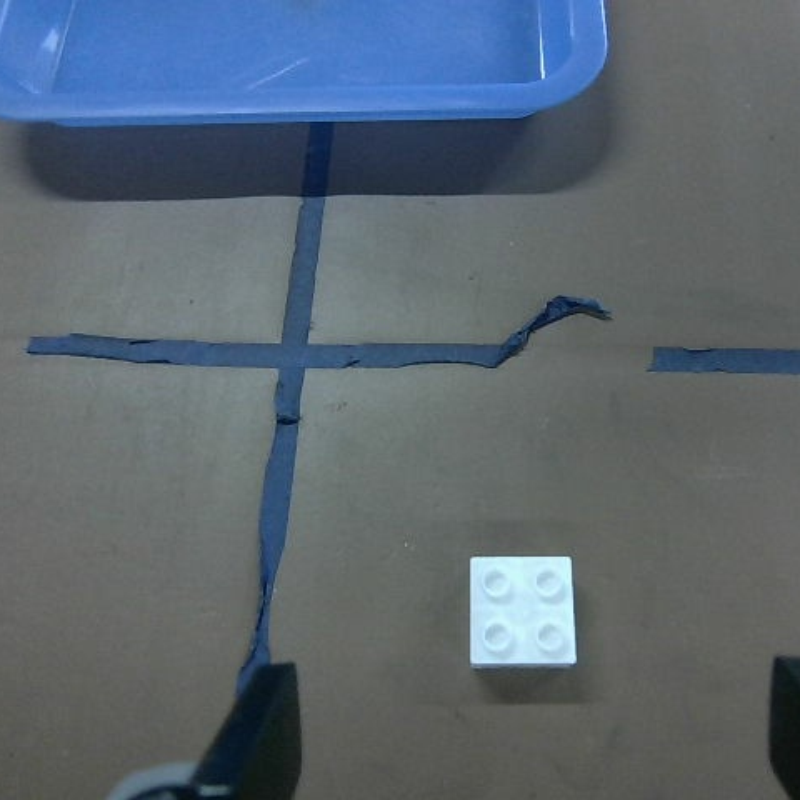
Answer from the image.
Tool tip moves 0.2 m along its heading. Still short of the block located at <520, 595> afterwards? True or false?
False
